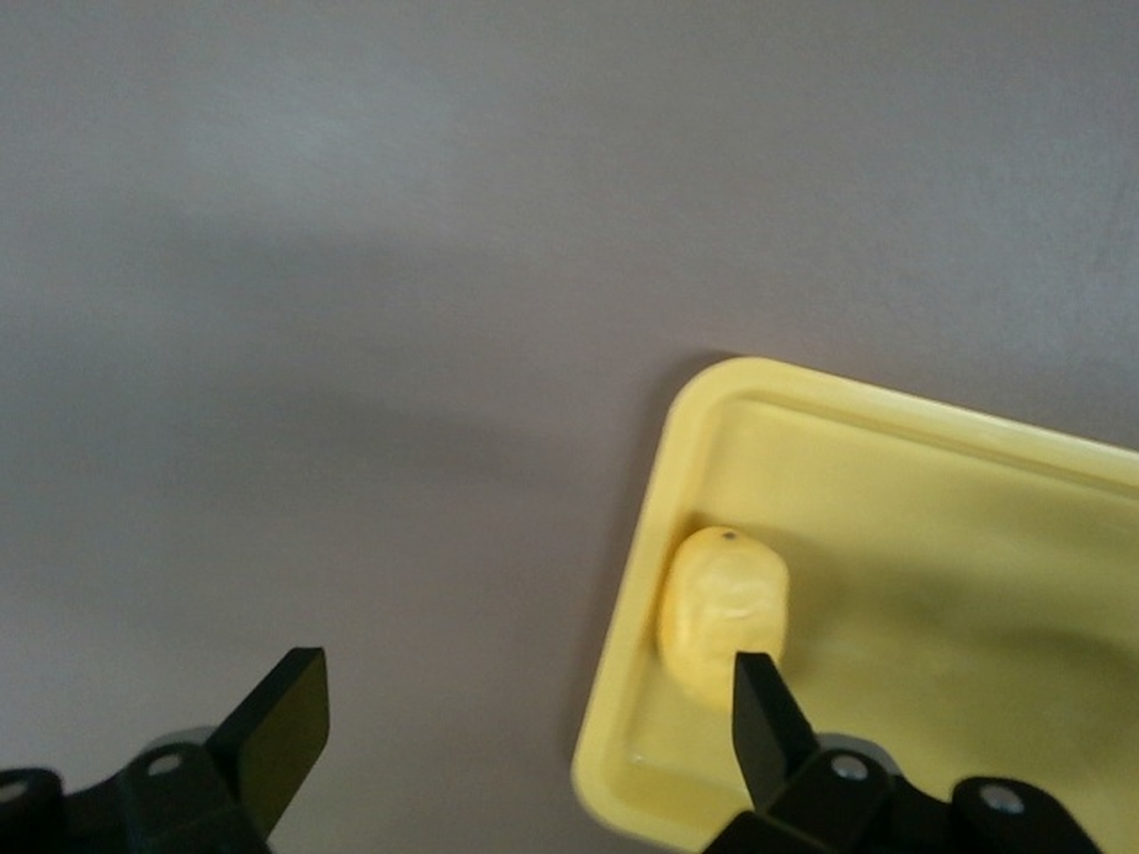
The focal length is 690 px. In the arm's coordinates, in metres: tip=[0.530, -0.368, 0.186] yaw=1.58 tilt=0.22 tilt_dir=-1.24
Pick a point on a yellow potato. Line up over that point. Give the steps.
Yellow potato: pixel (725, 586)
Spot straight below the gripper: (624, 515)
Error right in the picture ≈ 0.046 m
Error up in the picture ≈ -0.024 m
Picture right, in the arm's axes = (cos(yaw), sin(yaw)) = (cos(1.58), sin(1.58)) = (-0.009, 1.000)
Picture up, in the arm's axes = (-sin(yaw), cos(yaw)) = (-1.000, -0.009)
Move = error right × picture right + error up × picture up = 0.046 × (-0.009, 1.000) + (-0.024) × (-1.000, -0.009) = (0.024, 0.046) m
Goal = tip + move = (0.530, -0.368) + (0.024, 0.046) = (0.554, -0.322) m
Length of the move = √(0.024² + 0.046²) = 0.052 m
Lined up before moving (within 0.02 m)? 0.052 ≥ 0.02, so no
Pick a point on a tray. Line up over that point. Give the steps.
Tray: pixel (958, 547)
Spot straight below the gripper: (624, 515)
Error right in the picture ≈ 0.145 m
Error up in the picture ≈ -0.011 m
Picture right, in the arm's axes = (cos(yaw), sin(yaw)) = (cos(1.58), sin(1.58)) = (-0.009, 1.000)
Picture up, in the arm's axes = (-sin(yaw), cos(yaw)) = (-1.000, -0.009)
Move = error right × picture right + error up × picture up = 0.145 × (-0.009, 1.000) + (-0.011) × (-1.000, -0.009) = (0.010, 0.145) m
Goal = tip + move = (0.530, -0.368) + (0.010, 0.145) = (0.540, -0.223) m
Length of the move = √(0.010² + 0.145²) = 0.145 m
Lined up before moving (within 0.02 m)? 0.145 ≥ 0.02, so no
